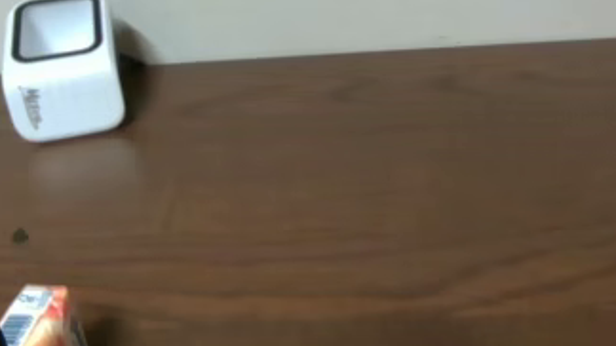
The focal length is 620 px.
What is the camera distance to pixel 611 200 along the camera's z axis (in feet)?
1.23

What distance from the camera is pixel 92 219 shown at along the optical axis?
40.4 cm

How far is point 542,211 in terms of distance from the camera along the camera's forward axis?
0.37 meters

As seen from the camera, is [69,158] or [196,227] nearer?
[196,227]

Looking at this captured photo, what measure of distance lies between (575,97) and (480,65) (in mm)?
93

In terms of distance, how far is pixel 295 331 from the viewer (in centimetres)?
31.0

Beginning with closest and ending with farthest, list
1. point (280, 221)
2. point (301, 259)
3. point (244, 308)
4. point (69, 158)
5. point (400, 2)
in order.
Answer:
point (244, 308) → point (301, 259) → point (280, 221) → point (69, 158) → point (400, 2)

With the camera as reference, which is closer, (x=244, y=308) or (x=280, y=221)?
(x=244, y=308)

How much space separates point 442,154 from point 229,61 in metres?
0.26

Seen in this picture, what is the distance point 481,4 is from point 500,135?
0.17 meters

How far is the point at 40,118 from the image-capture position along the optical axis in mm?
474

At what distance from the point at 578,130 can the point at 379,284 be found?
214 mm

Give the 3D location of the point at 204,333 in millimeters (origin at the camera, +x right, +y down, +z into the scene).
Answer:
(-52, 81, 315)

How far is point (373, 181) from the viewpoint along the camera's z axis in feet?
1.35

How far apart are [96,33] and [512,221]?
34.8cm

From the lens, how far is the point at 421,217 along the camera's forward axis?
376 millimetres

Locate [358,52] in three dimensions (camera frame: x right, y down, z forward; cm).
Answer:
(4.9, -11.7, 59.0)

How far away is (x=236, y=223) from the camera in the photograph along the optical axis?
0.39 m

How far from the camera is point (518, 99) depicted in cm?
48.7

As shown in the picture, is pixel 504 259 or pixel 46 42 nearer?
pixel 504 259

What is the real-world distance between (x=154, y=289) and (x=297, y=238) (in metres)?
0.09

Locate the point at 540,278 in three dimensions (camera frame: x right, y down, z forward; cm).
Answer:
(12.2, 5.5, 32.5)

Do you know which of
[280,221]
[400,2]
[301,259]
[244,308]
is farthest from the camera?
[400,2]
